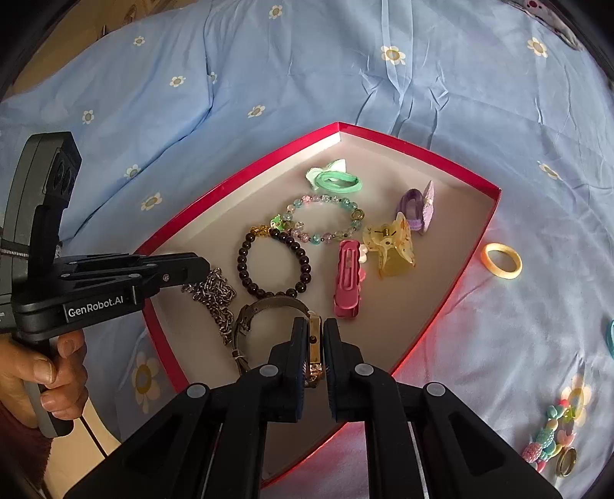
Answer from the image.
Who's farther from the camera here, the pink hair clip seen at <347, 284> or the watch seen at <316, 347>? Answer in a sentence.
The pink hair clip is more distant.
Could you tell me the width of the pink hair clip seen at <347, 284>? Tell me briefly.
1.7 cm, roughly.
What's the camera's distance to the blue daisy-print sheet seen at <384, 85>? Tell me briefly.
Somewhere near 31.9 cm.
